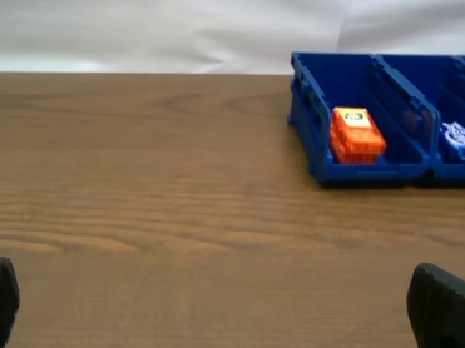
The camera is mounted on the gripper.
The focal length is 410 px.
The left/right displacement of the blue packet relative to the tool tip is 23.1 cm to the right.
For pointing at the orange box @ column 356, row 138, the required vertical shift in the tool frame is down.
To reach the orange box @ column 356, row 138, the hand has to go right.
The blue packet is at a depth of 39.0 cm.
